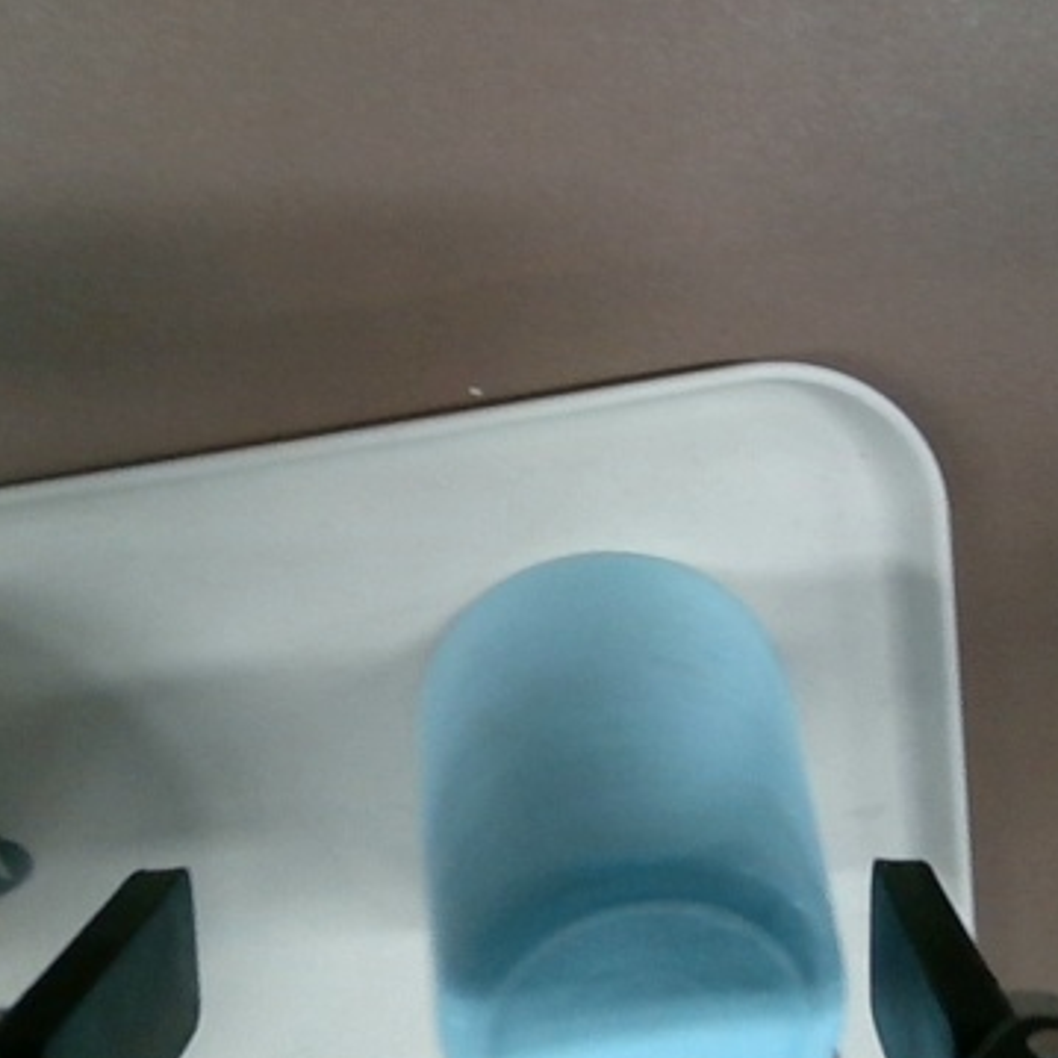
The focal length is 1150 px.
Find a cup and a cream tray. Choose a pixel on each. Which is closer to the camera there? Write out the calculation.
Cup: at (626, 867), depth ≈ 14.5 cm
Cream tray: at (246, 590), depth ≈ 21.8 cm
Depths: 14.5 < 21.8
Closer: cup
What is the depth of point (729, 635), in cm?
21.3
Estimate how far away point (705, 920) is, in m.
0.143
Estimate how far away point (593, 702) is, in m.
0.180
